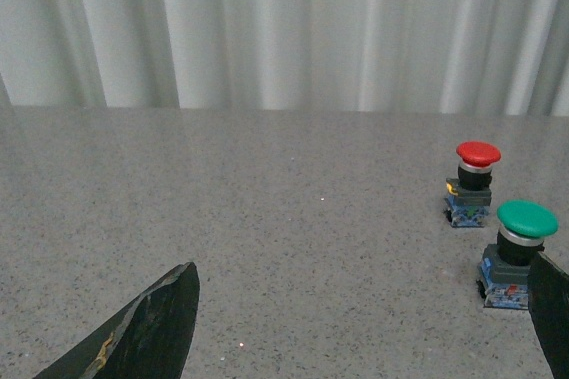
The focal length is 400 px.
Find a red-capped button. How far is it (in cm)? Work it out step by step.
Position in the image: (478, 154)
Edges: (458, 154), (500, 154)
Span in pixels = 500 - 458 = 42 px
True span ≈ 3.6 cm
Depth = focal length × true span / span in pixels = 400 × 3.6 / 42 = 34.3 cm
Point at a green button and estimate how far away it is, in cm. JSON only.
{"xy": [525, 217], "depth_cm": 26.2}
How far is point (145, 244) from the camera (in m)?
0.354
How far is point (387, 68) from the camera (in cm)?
65.2
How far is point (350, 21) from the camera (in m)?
0.621
